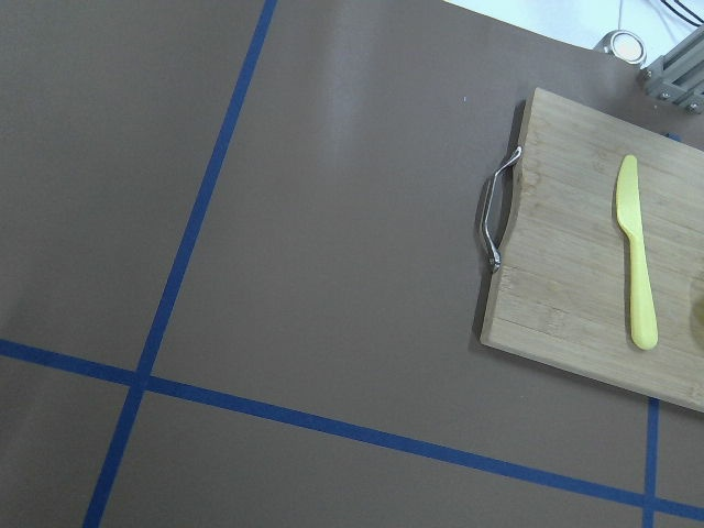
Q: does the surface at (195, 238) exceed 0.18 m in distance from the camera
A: yes
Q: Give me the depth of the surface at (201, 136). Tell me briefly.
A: From where the picture was taken, the surface at (201, 136) is about 0.40 m away.
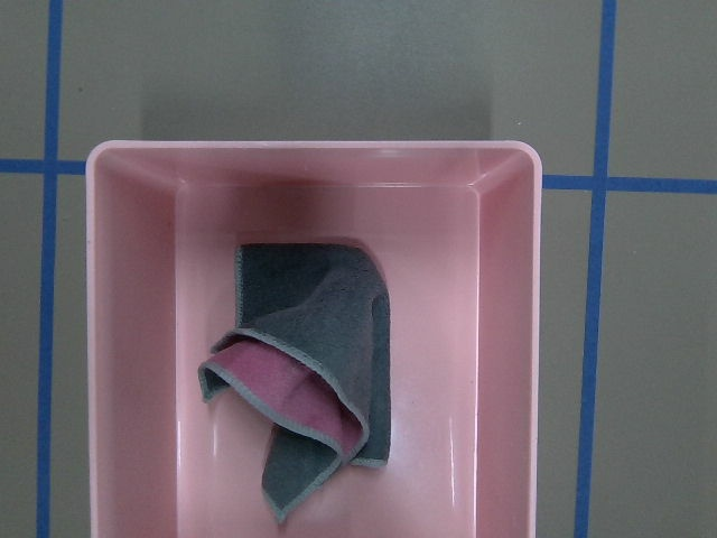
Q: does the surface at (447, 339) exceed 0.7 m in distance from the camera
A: no
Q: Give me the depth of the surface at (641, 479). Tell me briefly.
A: From where the picture was taken, the surface at (641, 479) is about 0.39 m away.
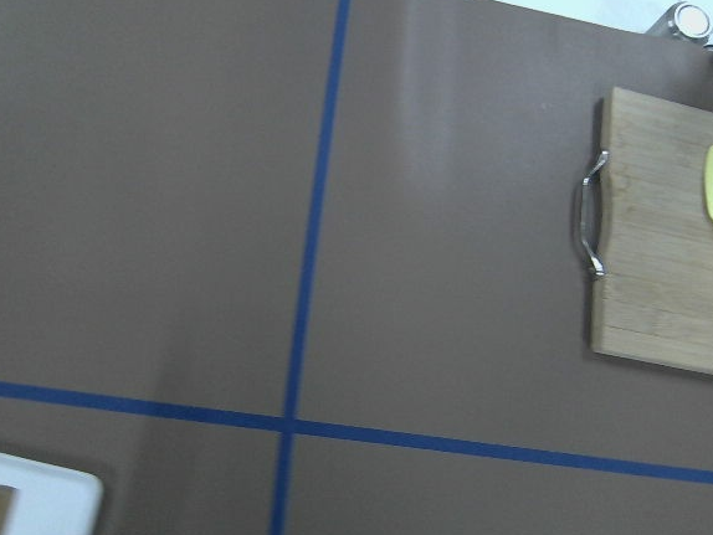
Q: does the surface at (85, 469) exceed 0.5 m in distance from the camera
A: no
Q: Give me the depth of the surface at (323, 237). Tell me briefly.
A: From where the picture was taken, the surface at (323, 237) is about 0.46 m away.
